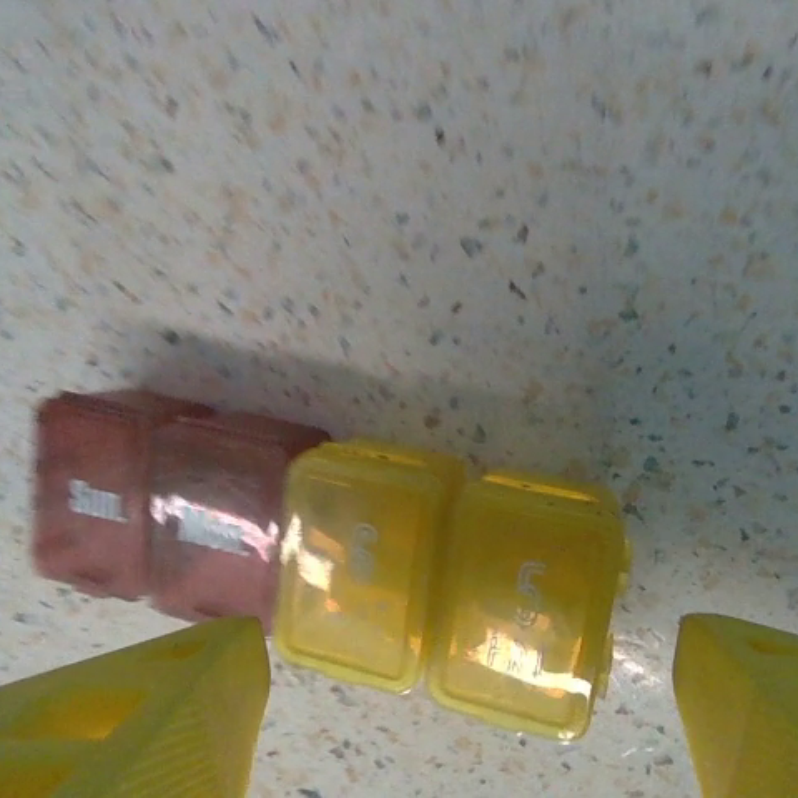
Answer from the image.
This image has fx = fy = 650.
Query: Relative to the fingertips, is the yellow container at pixel (x=449, y=586) or the dark red-brown container at pixel (x=157, y=497) nearer?
Result: The yellow container.
